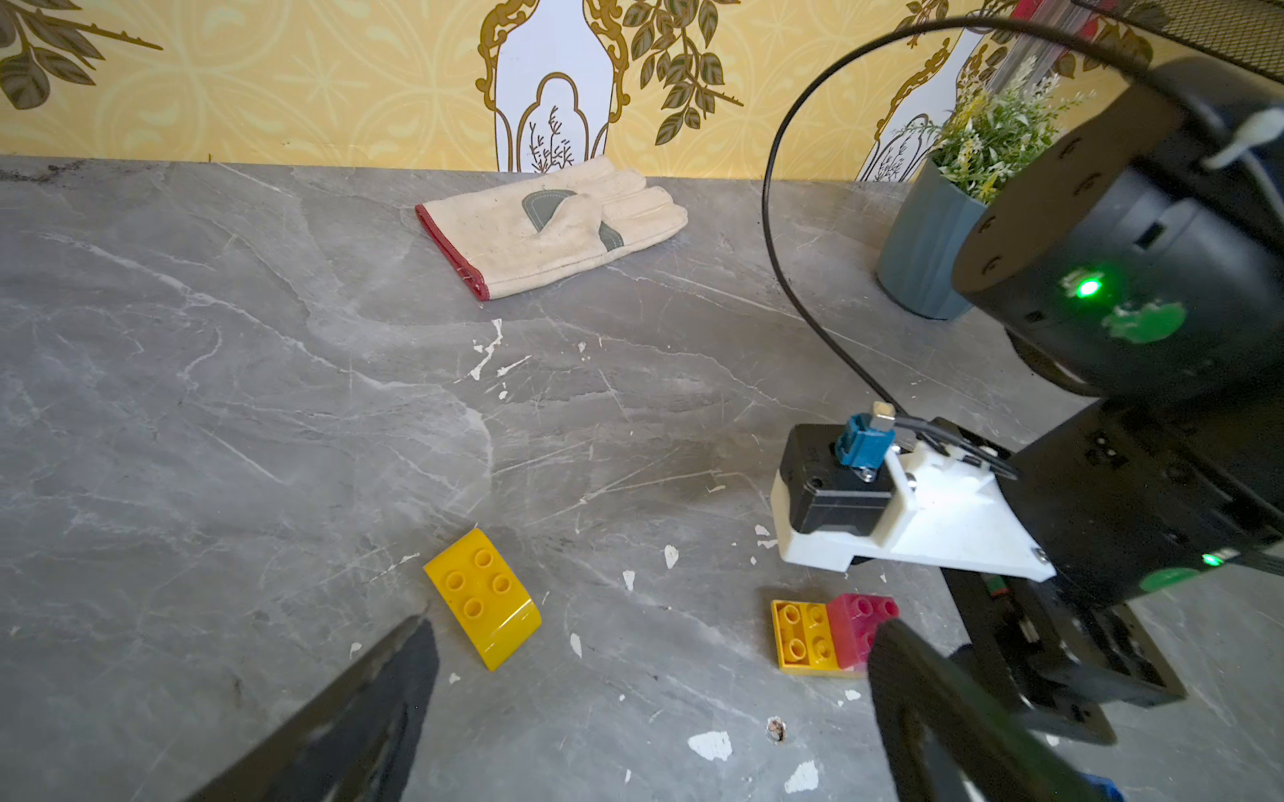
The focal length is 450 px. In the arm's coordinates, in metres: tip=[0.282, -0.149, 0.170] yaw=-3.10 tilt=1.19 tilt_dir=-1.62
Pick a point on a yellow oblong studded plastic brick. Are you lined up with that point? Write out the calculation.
Yellow oblong studded plastic brick: pixel (488, 599)
Going straight down, the gripper lands at: (575, 731)
Gap right in the picture ≈ -0.050 m
Gap up in the picture ≈ 0.048 m
Picture right, in the arm's axes = (cos(yaw), sin(yaw)) = (cos(-3.10), sin(-3.10)) = (-0.999, -0.042)
Picture up, in the arm's axes = (-sin(yaw), cos(yaw)) = (0.042, -0.999)
Move = gap right × picture right + gap up × picture up = -0.050 × (-0.999, -0.042) + 0.048 × (0.042, -0.999) = (0.052, -0.046) m
New position = tip + move = (0.282, -0.149) + (0.052, -0.046) = (0.334, -0.195) m
Length of the move = √(0.052² + (-0.046)²) = 0.069 m
Lined up (within 0.02 m)? 0.069 ≥ 0.02, so no
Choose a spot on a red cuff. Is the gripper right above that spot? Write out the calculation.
Red cuff: pixel (470, 274)
Going straight down, the gripper lands at: (575, 731)
Gap right in the picture ≈ -0.116 m
Gap up in the picture ≈ 0.286 m
Picture right, in the arm's axes = (cos(yaw), sin(yaw)) = (cos(-3.10), sin(-3.10)) = (-0.999, -0.042)
Picture up, in the arm's axes = (-sin(yaw), cos(yaw)) = (0.042, -0.999)
Move = gap right × picture right + gap up × picture up = -0.116 × (-0.999, -0.042) + 0.286 × (0.042, -0.999) = (0.128, -0.281) m
New position = tip + move = (0.282, -0.149) + (0.128, -0.281) = (0.410, -0.430) m
Length of the move = √(0.128² + (-0.281)²) = 0.309 m
Lined up (within 0.02 m)? 0.309 ≥ 0.02, so no
